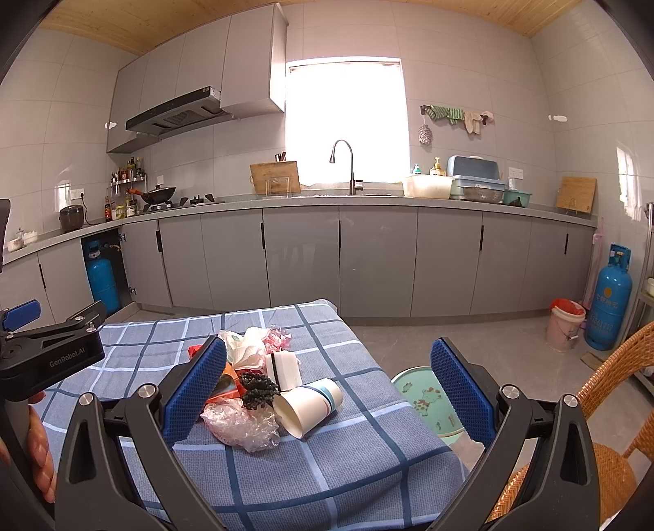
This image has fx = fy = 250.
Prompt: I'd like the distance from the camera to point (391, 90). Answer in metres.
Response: 1.559m.

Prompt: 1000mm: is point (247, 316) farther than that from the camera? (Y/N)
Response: N.

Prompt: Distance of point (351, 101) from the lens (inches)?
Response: 63.9in.

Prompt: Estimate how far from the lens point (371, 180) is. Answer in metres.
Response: 1.771m.

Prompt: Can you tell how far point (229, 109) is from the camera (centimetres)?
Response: 143.5cm.

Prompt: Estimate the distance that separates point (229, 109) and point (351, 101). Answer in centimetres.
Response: 91.3cm.

